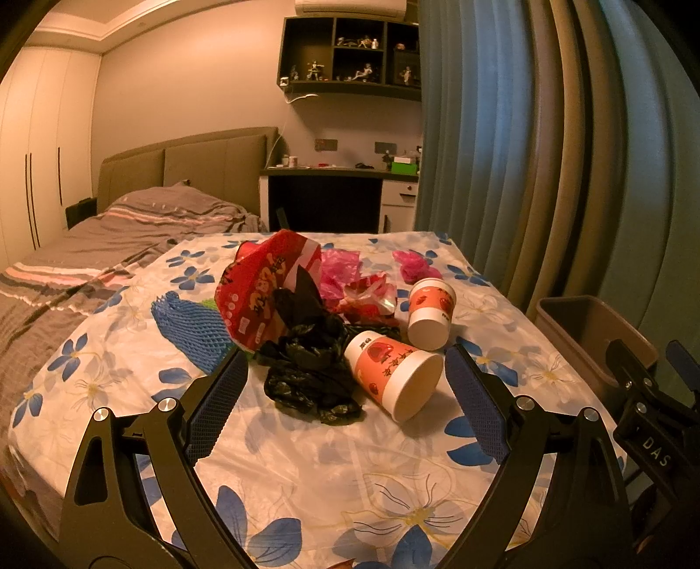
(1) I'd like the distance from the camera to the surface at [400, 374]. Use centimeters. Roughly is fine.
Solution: 21
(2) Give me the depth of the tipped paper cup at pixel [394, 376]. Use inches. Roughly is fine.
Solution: 8
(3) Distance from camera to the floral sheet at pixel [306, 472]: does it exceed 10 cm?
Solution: yes
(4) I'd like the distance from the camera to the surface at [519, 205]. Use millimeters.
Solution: 597
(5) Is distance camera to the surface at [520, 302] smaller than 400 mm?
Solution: no
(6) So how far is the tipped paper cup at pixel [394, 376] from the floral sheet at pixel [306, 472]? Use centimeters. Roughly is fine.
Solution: 11
